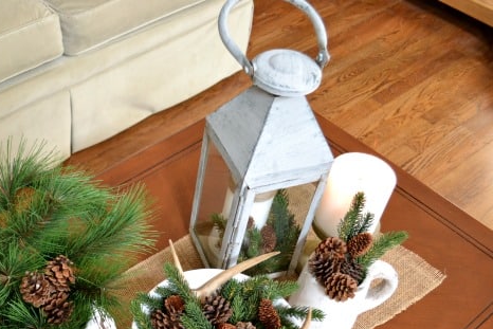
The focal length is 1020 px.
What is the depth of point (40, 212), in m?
1.457
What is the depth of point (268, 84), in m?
1.477
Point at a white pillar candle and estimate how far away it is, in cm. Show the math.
Pixel: (350, 184)
Endpoints: (314, 229), (384, 162)
Size in the image = √((384 - 314)² + (229 - 162)²) = 97 px
Actual size ≈ 16.7 cm
Distance = focal length × actual size / size in the image = 1020 × 16.7 / 97 = 175.6 cm
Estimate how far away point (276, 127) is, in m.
1.501
